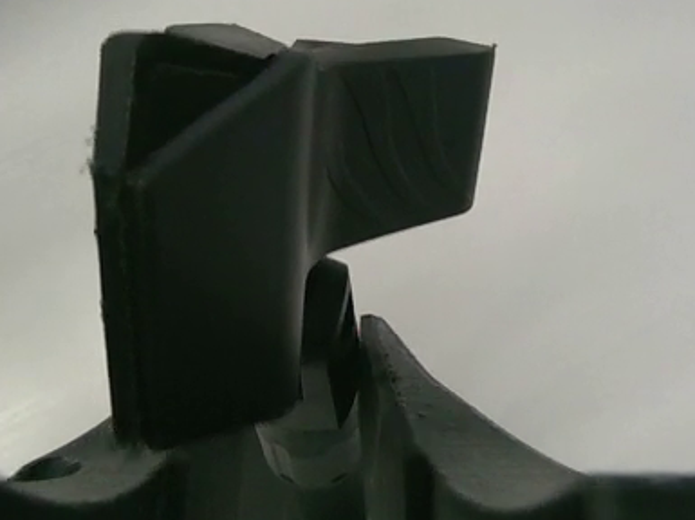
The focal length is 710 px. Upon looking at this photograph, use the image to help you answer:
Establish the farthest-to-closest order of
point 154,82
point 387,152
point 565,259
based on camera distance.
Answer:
point 565,259 → point 387,152 → point 154,82

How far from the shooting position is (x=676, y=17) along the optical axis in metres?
0.405

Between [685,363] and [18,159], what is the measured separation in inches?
13.11

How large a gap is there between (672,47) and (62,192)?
0.338 meters

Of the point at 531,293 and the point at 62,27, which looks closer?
the point at 531,293

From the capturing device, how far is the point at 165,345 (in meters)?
0.071

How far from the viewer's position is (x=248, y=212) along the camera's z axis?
7.5 centimetres

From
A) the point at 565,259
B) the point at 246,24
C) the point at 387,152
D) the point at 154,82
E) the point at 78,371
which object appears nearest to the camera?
the point at 154,82

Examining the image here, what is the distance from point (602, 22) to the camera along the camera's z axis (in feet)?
1.326

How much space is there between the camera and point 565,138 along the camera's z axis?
14.24 inches

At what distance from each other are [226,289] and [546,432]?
9.39 inches

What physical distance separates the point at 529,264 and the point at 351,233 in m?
0.230

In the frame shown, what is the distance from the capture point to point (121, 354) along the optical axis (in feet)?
0.231

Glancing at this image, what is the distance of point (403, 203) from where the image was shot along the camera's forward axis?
0.114 meters

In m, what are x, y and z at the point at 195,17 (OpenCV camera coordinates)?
(-0.090, -0.145, 0.414)

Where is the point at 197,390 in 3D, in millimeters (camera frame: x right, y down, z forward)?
(-16, 14, 77)

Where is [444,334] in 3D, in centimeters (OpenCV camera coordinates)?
(4.2, 3.2, 30.8)

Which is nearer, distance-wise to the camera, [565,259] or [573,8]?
[565,259]

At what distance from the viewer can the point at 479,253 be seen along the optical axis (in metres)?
0.328

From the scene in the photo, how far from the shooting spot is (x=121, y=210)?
6.4 cm

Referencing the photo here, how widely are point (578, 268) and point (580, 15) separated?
170 millimetres

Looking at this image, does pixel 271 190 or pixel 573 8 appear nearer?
pixel 271 190

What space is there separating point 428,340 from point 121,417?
0.789 feet
